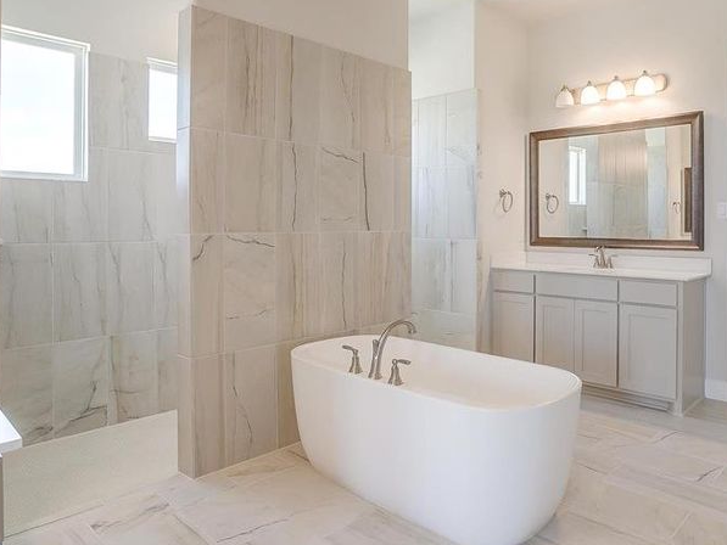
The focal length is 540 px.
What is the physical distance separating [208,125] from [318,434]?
60.1 inches

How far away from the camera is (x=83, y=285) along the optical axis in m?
3.39

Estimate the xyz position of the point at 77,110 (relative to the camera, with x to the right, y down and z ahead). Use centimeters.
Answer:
(-169, -98, 337)

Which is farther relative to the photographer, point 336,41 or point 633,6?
point 633,6

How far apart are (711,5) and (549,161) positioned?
4.93ft

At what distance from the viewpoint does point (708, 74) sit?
3.39 m

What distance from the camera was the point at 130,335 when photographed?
3586mm

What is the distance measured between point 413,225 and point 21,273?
8.68ft

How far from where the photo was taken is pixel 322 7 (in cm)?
300

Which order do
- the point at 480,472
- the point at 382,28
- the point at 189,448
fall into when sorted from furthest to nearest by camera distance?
the point at 382,28
the point at 189,448
the point at 480,472

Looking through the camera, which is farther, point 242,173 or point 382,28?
point 382,28

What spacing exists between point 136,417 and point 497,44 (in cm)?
366

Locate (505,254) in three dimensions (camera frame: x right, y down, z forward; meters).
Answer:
(1.14, -0.14, 4.23)

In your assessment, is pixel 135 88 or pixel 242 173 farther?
pixel 135 88

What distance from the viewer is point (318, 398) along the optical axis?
2571mm

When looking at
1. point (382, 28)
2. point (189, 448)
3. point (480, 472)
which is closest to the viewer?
point (480, 472)

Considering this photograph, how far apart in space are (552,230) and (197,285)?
112 inches

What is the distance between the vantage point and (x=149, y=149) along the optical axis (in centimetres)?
356

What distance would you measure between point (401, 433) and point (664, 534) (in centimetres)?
107

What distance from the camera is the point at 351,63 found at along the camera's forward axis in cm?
314

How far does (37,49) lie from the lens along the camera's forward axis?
10.5 feet

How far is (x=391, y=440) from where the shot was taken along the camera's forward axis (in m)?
2.23

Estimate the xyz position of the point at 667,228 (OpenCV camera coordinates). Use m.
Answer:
(2.14, -0.31, 3.63)
